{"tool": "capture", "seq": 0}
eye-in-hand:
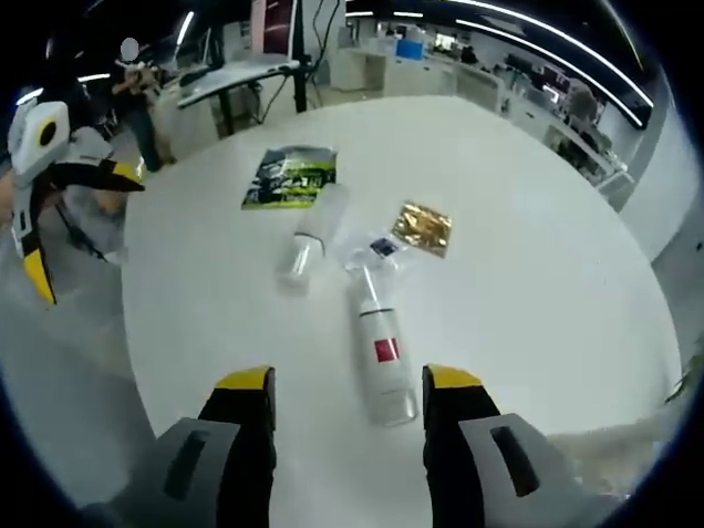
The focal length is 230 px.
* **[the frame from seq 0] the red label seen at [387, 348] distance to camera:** 14.9cm
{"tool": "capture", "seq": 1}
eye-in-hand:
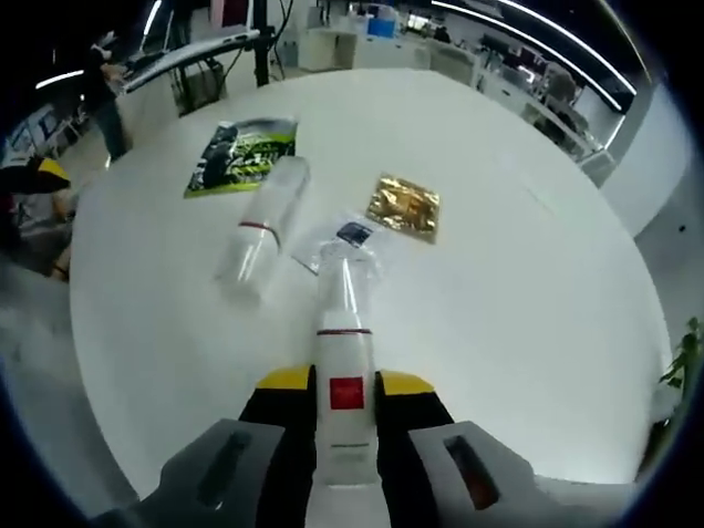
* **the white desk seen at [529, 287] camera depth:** 18.1cm
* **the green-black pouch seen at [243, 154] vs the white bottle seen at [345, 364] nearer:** the white bottle
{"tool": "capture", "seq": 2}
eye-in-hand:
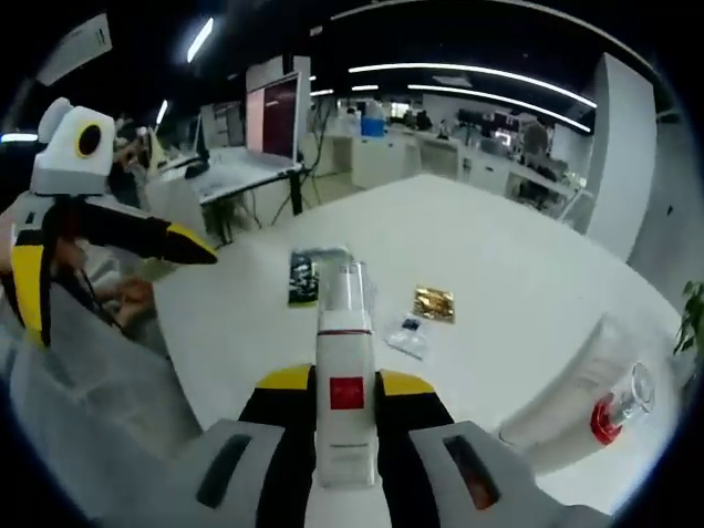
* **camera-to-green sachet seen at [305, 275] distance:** 39.6cm
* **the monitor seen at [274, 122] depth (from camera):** 52.1cm
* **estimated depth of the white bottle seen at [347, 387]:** 9.6cm
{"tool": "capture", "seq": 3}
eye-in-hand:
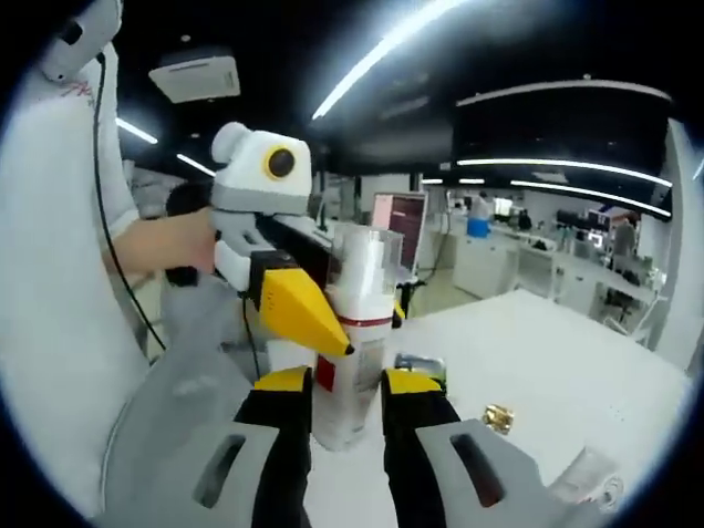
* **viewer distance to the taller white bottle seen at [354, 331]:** 9.5cm
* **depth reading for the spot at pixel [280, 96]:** 250.1cm
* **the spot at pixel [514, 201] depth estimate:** 436.0cm
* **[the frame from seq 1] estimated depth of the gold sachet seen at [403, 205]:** 20.8cm
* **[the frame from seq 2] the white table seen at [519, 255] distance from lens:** 47.4cm
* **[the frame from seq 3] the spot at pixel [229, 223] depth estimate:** 14.1cm
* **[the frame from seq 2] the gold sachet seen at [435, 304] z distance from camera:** 34.6cm
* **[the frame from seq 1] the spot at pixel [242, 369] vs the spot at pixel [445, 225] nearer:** the spot at pixel [242, 369]
